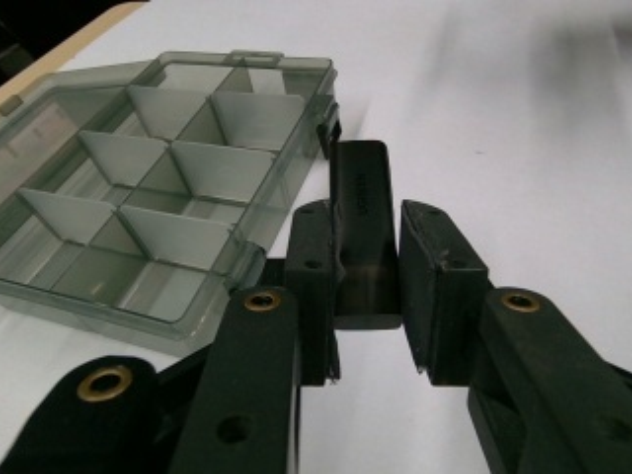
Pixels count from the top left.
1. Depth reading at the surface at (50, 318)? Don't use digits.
twenty-two centimetres
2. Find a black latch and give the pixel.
(360, 186)
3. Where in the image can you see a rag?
rag not found
